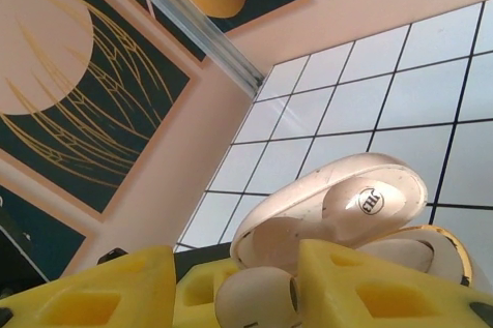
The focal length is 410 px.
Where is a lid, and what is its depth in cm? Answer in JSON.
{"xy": [359, 198], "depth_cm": 9.9}
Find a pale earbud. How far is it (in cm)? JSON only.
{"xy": [256, 299], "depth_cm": 8.5}
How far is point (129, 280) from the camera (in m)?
0.072
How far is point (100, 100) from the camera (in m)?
0.710
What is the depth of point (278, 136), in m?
0.666
